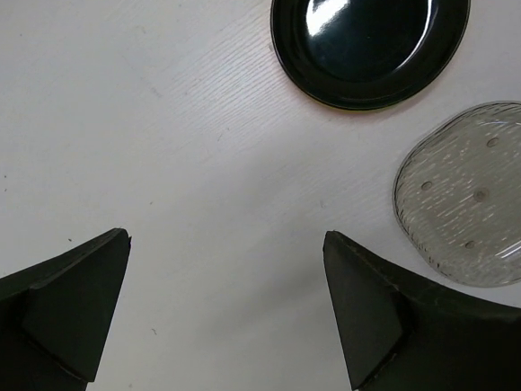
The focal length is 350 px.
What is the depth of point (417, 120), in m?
0.31
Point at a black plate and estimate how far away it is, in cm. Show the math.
Location: (360, 44)
Opposite edges: (274, 44), (458, 44)
Size in pixels = 458 - 274 = 184 px
Actual size ≈ 14.4 cm
Distance from the camera = focal length * actual size / size in pixels = 350 * 14.4 / 184 = 27.4 cm
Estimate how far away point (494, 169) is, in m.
0.30
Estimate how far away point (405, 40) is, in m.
0.28
